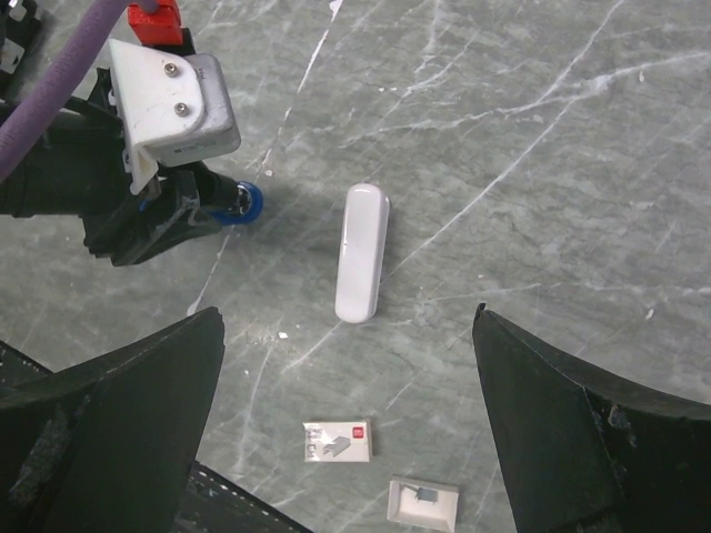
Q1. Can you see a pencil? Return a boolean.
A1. false

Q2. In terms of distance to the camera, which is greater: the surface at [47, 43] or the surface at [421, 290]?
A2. the surface at [47, 43]

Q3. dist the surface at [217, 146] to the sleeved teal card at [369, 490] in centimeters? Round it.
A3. no sleeved teal card visible

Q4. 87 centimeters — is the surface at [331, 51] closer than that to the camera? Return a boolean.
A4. true

